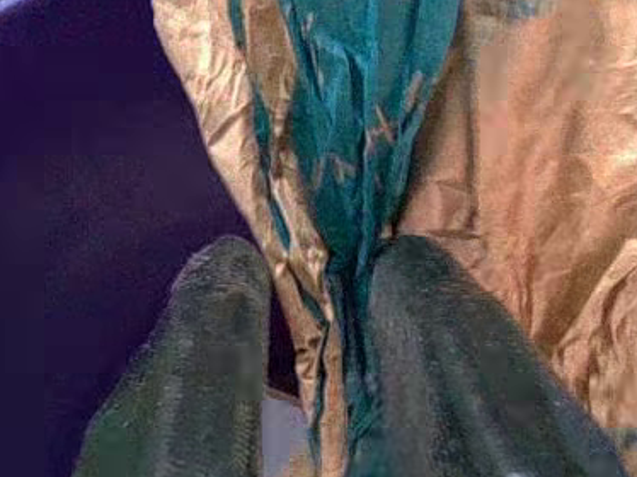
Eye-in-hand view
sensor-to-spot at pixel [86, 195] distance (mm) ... 261
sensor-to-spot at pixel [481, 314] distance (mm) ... 76
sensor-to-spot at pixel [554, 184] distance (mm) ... 107
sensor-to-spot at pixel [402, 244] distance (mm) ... 92
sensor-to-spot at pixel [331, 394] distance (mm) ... 110
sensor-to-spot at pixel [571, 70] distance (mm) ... 104
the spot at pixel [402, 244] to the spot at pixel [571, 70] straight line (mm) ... 38
